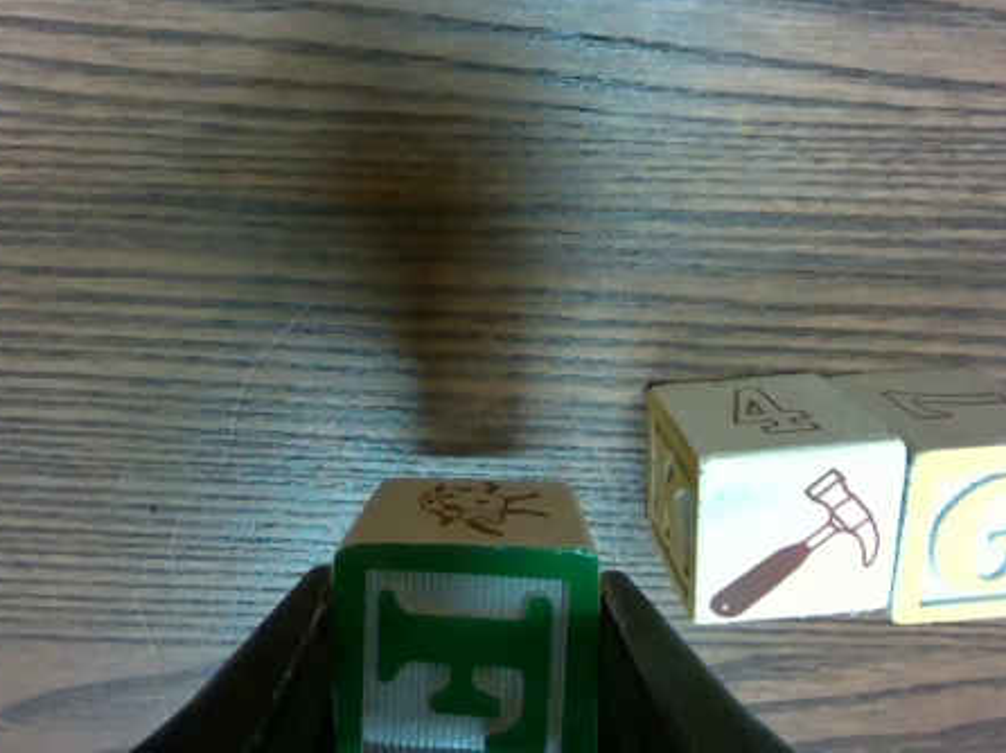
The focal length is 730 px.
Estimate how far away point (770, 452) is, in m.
0.104
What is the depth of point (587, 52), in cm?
11.4
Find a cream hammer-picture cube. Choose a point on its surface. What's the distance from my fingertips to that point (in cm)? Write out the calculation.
Where the fingertips would meet: at (462, 613), depth ≈ 9.5 cm
Cream hammer-picture cube: at (777, 533), depth ≈ 10.6 cm
Ahead = object depth - fingertip depth = 10.6 - 9.5 = 1.1 cm
Right of the fingertips ≈ 4.6 cm
Down from the fingertips ≈ -0.7 cm
Straight-line distance = √(ahead² + right² + down²) = √(1.1² + 4.6² + (-0.7)²) = 4.8 cm
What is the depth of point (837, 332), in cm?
12.9
